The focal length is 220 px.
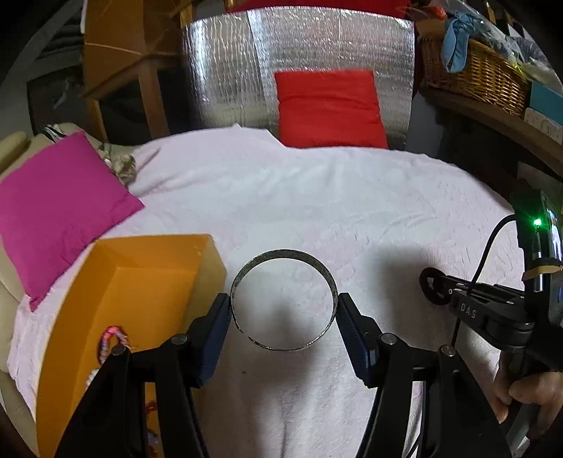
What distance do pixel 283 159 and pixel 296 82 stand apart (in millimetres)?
444

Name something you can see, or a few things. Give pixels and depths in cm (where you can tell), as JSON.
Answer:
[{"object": "magenta cushion", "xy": [60, 208]}, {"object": "wicker basket", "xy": [475, 78]}, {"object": "pink bead bracelet", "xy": [112, 339]}, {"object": "pale pink cloth", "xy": [317, 197], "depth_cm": 36.7}, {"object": "thin silver bangle", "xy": [282, 254]}, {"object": "red cushion", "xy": [327, 109], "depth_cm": 65.8}]

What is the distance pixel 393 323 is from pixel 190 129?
1.058 meters

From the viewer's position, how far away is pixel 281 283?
0.803 feet

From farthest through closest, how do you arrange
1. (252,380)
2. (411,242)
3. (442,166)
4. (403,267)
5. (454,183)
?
(442,166), (454,183), (411,242), (403,267), (252,380)

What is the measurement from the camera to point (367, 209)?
0.331m

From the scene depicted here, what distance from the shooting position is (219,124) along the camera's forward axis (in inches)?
34.48

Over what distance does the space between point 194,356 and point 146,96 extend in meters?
0.938

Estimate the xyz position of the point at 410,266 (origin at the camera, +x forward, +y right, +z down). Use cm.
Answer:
(23.7, 16.2, 3.0)

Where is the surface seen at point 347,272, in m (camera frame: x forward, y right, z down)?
(0.244, 0.078, 0.034)

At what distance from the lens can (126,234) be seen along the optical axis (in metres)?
0.353

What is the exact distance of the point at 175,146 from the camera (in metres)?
0.524

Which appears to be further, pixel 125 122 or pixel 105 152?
pixel 125 122

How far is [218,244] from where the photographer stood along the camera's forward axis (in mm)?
301

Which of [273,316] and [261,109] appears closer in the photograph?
[273,316]

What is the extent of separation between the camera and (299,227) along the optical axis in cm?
31.0

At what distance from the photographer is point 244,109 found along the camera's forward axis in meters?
0.830

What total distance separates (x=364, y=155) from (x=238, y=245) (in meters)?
0.427
